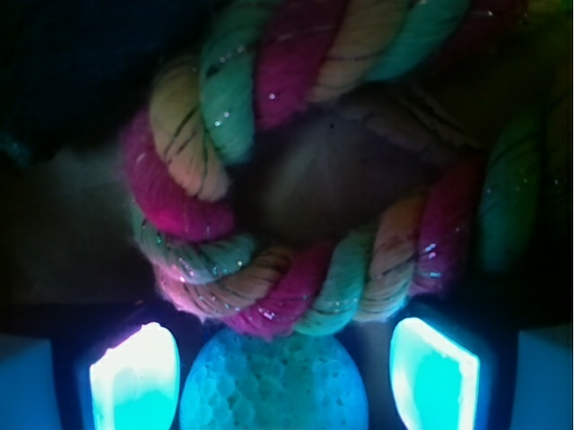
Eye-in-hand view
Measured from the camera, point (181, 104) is 2.6 in away.
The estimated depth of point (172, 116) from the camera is 2.6 in.
